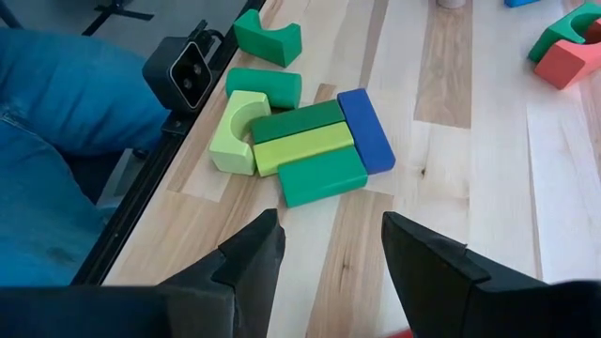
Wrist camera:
Question: To bring the red block at pixel (570,61) toward the blue block at pixel (372,145), should the gripper drag it rightward in the image? Return JSON.
Answer: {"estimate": "no"}

Question: The red block at pixel (570,61) should sit in the middle of the final image. Trimming is not allowed, only adding canvas: which side, left or right? Return JSON.
Answer: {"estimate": "right"}

Question: Ranked by vertical place in the image, with rank 1 nearest the top edge, which of the blue block at pixel (372,145) or the red block at pixel (570,61) has the lower-numbered rank? Return JSON.
Answer: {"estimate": "the red block"}

Question: In pixel coordinates with the origin at the top-left and y increasing downward, which has the larger y value: the red block at pixel (570,61) or the blue block at pixel (372,145)? Return JSON.
Answer: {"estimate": "the blue block"}

